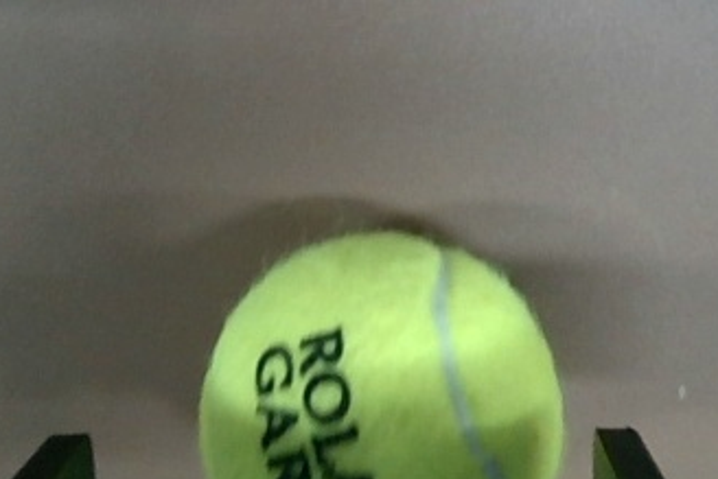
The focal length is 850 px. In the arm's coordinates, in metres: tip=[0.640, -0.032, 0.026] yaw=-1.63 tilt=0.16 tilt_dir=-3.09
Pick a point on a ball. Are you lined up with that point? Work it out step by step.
Ball: at (379, 416)
Going straight down, the gripper lands at: (345, 449)
Gap right in the picture ≈ 0.008 m
Gap up in the picture ≈ 0.024 m
Picture right, in the arm's axes = (cos(yaw), sin(yaw)) = (cos(-1.63), sin(-1.63)) = (-0.059, -0.998)
Picture up, in the arm's axes = (-sin(yaw), cos(yaw)) = (0.998, -0.059)
Move = gap right · picture right + gap up · picture up = 0.008 · (-0.059, -0.998) + 0.024 · (0.998, -0.059) = (0.023, -0.009) m
Goal = tip + move = (0.640, -0.032) + (0.023, -0.009) = (0.663, -0.041) m
Length of the move = √(0.023² + (-0.009)²) = 0.025 m
Lined up (within 0.02 m)? 0.025 ≥ 0.02, so no
